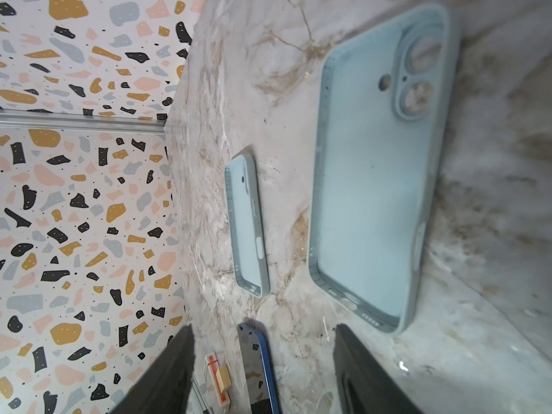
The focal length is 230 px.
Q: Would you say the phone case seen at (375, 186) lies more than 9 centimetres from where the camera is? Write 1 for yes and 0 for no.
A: 1
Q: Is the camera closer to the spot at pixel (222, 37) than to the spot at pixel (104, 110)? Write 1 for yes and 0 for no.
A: 1
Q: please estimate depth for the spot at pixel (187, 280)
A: Roughly 61.8 centimetres
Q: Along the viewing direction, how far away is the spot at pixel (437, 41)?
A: Roughly 10.5 centimetres
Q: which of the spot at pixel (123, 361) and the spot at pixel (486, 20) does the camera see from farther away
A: The spot at pixel (123, 361)
